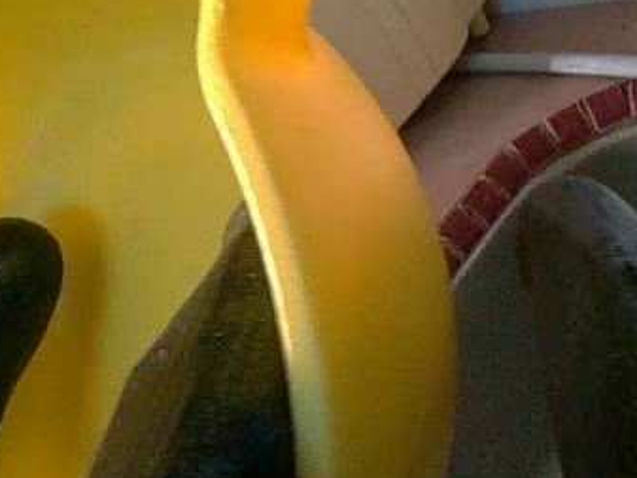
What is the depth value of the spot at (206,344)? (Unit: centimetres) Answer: About 6.5 cm
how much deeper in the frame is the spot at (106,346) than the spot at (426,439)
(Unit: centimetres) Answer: About 6.3 cm
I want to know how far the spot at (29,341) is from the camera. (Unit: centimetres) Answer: About 11.3 cm
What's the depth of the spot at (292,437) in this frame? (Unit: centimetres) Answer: About 6.0 cm
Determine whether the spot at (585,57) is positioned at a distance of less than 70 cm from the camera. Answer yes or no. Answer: Yes
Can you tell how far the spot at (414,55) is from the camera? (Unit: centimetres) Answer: About 38.4 cm
